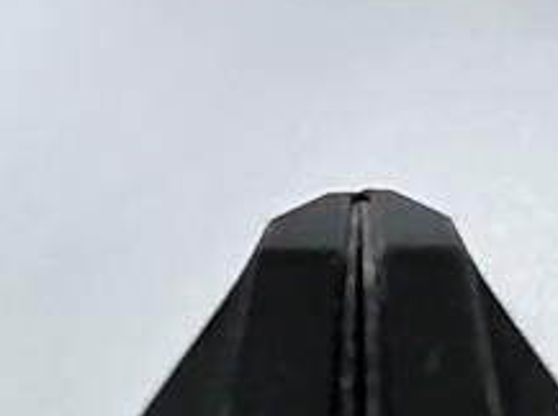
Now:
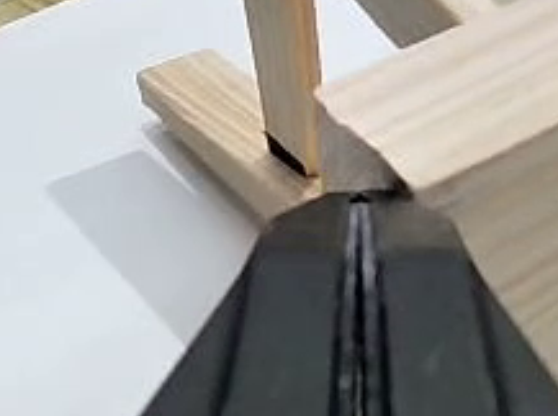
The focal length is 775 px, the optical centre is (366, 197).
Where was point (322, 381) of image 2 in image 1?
on the gripper
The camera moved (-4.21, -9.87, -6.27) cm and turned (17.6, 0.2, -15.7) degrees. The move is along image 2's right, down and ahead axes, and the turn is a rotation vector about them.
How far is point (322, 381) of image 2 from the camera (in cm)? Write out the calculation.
Same point in image 1: it moves with the camera, so can't triangulate
Depth: about 6.5 cm
